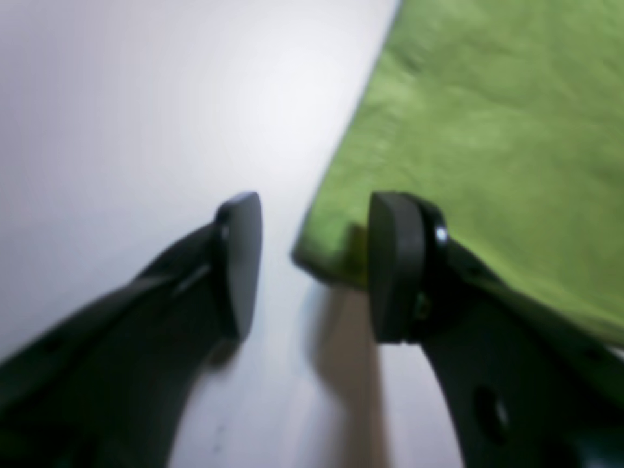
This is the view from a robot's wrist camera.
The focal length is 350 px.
The additional distance from the camera to the spot at (578, 222), beyond the spot at (231, 77), is 0.022 m.
The additional distance from the camera to the spot at (553, 250), beyond the spot at (106, 247), is 0.030 m.
The additional distance from the camera to the spot at (542, 276), beyond the spot at (136, 312), is 0.072 m.
The additional distance from the camera to the T-shirt @ (546, 149), beyond the spot at (217, 448), is 0.036 m.
The segment joining the spot at (231, 77) and the T-shirt @ (546, 149) has a length of 0.126 m.
